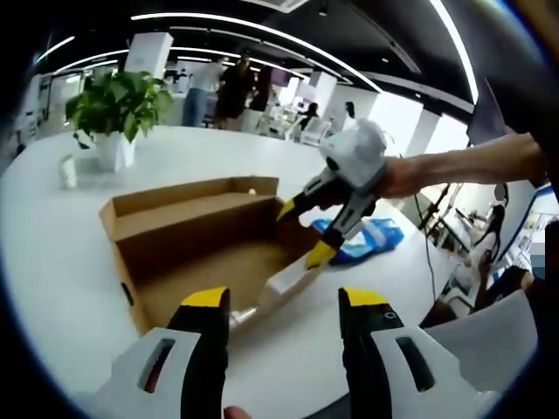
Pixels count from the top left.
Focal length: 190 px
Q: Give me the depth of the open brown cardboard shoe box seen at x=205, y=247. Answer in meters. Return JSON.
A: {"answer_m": 0.28}
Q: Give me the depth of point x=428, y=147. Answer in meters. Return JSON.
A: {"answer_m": 3.59}
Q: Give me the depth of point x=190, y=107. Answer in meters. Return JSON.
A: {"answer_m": 2.13}
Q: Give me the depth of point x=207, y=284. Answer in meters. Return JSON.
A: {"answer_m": 0.25}
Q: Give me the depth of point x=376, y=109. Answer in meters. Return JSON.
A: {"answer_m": 4.65}
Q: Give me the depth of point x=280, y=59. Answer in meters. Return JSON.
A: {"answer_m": 4.88}
